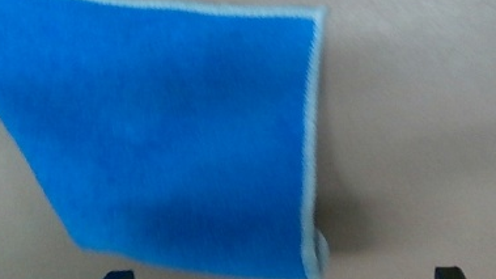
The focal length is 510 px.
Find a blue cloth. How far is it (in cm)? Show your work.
Pixel: (159, 118)
Edge pixels: (83, 246), (134, 0)
Apparent span = √((134 − 83)² + (246 − 0)²) = 251 px
Real span ≈ 13.1 cm
Distance from the camera = focal length × real span ÷ apparent span = 510 × 13.1 ÷ 251 = 26.6 cm
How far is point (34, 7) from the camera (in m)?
0.258
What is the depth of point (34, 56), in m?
0.259
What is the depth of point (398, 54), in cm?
26.0
